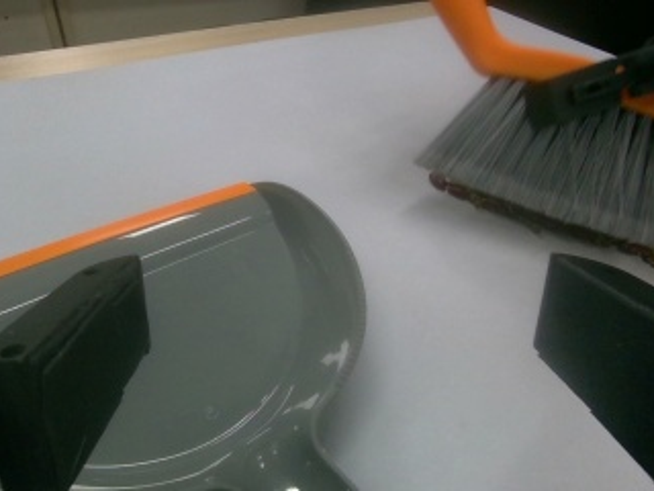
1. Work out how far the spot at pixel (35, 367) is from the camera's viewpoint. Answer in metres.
0.052 m
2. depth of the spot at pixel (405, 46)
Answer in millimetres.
477 mm
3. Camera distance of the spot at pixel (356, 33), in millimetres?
483 mm
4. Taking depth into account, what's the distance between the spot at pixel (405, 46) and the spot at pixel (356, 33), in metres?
0.055 m
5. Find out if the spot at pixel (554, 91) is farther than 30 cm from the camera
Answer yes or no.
no
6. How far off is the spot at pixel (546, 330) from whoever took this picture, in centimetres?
9.3 cm
